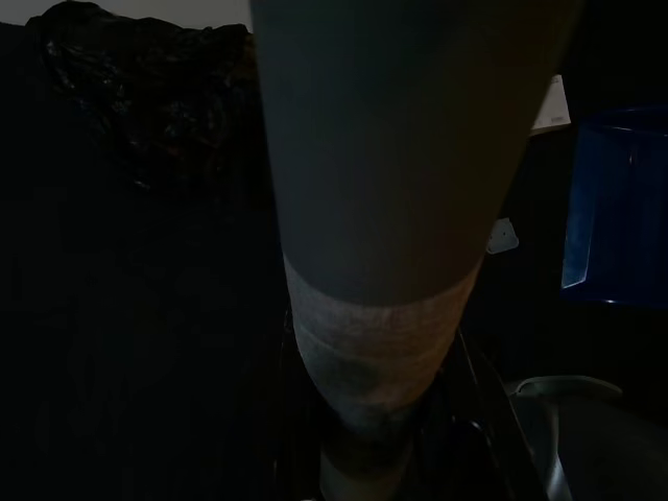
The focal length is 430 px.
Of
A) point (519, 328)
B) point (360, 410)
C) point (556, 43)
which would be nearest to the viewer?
point (556, 43)

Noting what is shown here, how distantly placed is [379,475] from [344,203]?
0.06 meters

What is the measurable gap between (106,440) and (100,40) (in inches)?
22.51

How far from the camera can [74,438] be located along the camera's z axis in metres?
0.62

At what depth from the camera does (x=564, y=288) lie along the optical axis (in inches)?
21.75

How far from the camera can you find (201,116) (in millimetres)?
583

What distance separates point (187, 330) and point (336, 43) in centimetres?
63.3

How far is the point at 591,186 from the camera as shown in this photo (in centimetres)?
54.8

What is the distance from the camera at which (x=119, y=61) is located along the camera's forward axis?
1.902ft

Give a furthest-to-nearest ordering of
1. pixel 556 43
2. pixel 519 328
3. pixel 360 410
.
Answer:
1. pixel 519 328
2. pixel 360 410
3. pixel 556 43

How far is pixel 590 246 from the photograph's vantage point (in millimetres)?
542

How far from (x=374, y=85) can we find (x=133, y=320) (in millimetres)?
678

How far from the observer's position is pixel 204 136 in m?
0.58

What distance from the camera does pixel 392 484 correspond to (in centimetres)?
8.2

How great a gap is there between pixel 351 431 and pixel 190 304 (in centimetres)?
59.5

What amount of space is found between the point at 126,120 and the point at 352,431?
2.109 ft

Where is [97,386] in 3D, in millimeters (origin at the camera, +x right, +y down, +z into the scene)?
(-354, 204, 627)

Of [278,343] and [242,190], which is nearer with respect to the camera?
[278,343]

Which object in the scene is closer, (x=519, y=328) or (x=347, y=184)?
(x=347, y=184)

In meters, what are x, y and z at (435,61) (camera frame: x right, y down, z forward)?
(0.009, -0.017, 0.038)

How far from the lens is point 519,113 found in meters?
0.04

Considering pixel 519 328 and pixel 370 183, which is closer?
pixel 370 183

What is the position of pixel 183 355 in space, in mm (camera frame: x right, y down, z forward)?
(-222, 154, 614)
